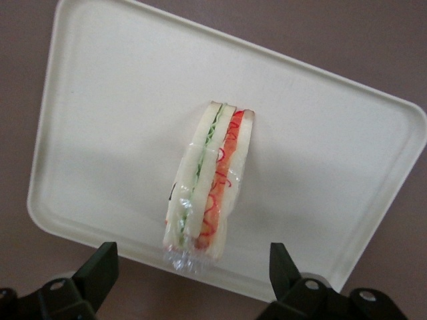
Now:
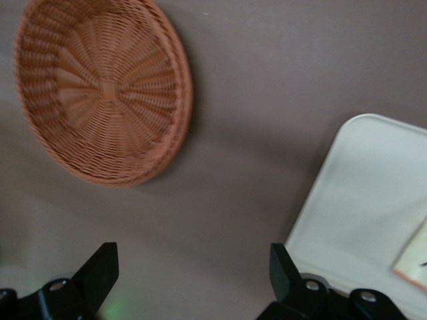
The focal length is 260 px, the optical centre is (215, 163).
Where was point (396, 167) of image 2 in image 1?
[140, 72]
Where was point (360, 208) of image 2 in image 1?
[110, 136]
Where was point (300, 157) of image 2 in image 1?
[16, 61]
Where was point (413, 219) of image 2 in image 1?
[174, 147]
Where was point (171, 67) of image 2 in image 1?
out of view
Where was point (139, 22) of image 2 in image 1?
out of view
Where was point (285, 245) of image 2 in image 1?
[30, 202]
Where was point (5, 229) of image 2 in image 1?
out of view
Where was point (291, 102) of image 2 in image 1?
out of view
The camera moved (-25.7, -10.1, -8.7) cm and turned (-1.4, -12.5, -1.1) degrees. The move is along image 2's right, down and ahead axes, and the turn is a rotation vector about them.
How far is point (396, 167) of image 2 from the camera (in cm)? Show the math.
Same point in image 1: (140, 72)
Lens distortion: small
Corrected for the turn = (140, 72) rotated by (1.4, 12.5, 1.1) degrees = (200, 67)
Disparity in x = 200 − 396 = -196 px
Pixels from centre = 200 − 215 = -15 px
Depth = (focal length × move right − pixels from centre × move ahead) ÷ disparity = (260 × (-25.7) − (-15) × (-8.7)) ÷ (-196) = (-6682 − 130.5) ÷ (-196) = -6812.5 ÷ (-196) = 34.8 cm
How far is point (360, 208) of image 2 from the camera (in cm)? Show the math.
Same point in image 1: (110, 136)
Lens distortion: small
Corrected for the turn = (110, 136) rotated by (1.4, 12.5, 1.1) degrees = (172, 130)
Disparity in x = 172 − 360 = -188 px
Pixels from centre = 172 − 215 = -43 px
Depth = (focal length × move right − pixels from centre × move ahead) ÷ disparity = (260 × (-25.7) − (-43) × (-8.7)) ÷ (-188) = (-6682 − 374.1) ÷ (-188) = -7056.1 ÷ (-188) = 37.5 cm
